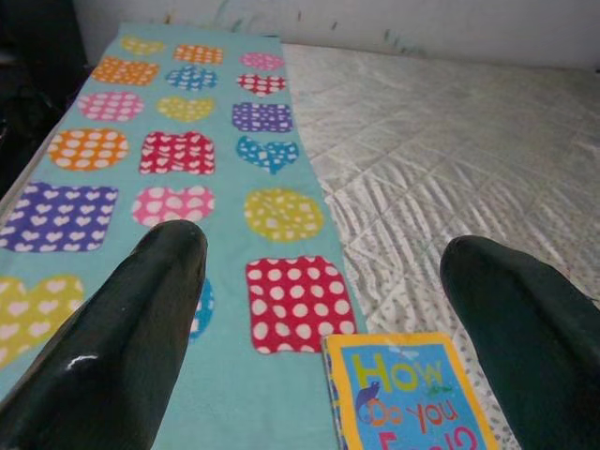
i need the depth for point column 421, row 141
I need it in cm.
Roughly 89.9 cm.

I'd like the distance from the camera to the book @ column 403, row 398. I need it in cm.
Roughly 42.6 cm.

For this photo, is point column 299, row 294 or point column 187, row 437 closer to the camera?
Point column 187, row 437.

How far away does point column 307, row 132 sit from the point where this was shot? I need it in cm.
Roughly 85.7 cm.

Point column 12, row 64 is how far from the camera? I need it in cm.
Roughly 91.6 cm.

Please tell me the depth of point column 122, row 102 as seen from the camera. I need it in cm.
Roughly 82.4 cm.

